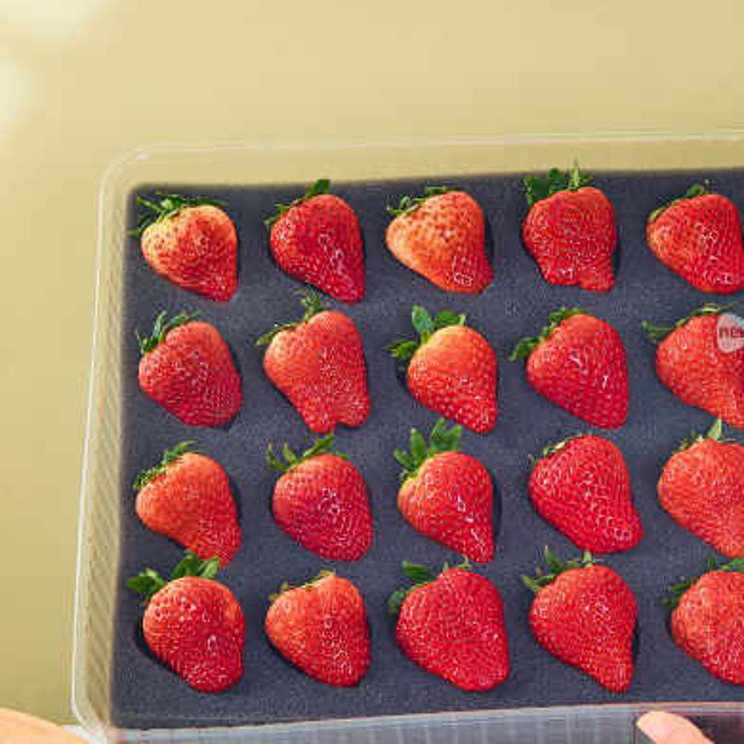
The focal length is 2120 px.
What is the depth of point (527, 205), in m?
0.920
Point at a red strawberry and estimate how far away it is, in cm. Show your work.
Location: (193, 624)
Endpoints: (153, 571), (226, 687)
Size in pixels = √((226 - 153)² + (687 - 571)²) = 137 px
Physical size ≈ 5.3 cm
Depth = focal length × physical size / size in pixels = 2120 × 5.3 / 137 = 82.0 cm
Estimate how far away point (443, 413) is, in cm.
87.9
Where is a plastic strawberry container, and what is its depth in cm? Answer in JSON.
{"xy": [523, 432], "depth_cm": 87.9}
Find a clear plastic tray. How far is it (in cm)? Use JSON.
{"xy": [500, 722], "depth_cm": 81.9}
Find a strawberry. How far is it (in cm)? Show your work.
Location: (447, 493)
Endpoints: (414, 430), (481, 563)
Size in pixels = √((481 - 414)² + (563 - 430)²) = 149 px
Physical size ≈ 6.0 cm
Depth = focal length × physical size / size in pixels = 2120 × 6.0 / 149 = 85.4 cm
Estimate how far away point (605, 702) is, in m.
0.824
